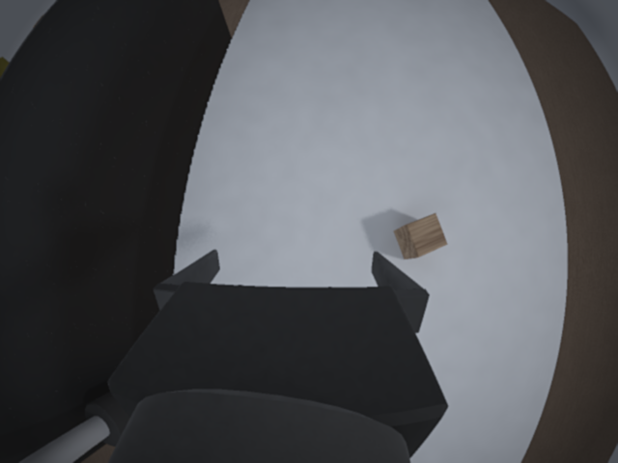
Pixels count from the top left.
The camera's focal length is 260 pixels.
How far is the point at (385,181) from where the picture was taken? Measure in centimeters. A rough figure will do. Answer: Looking through the camera, the point at (385,181) is about 31 cm away.
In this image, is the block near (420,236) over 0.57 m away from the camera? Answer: no
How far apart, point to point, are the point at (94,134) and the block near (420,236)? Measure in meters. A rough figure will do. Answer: As the crow flies, the point at (94,134) to the block near (420,236) is 0.52 m.
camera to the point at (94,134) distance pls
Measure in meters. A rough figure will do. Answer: The distance between the lens and the point at (94,134) is 0.31 m.
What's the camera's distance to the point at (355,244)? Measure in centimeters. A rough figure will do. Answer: Along the camera's viewing axis, the point at (355,244) is 30 cm out.
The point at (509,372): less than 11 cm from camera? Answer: no
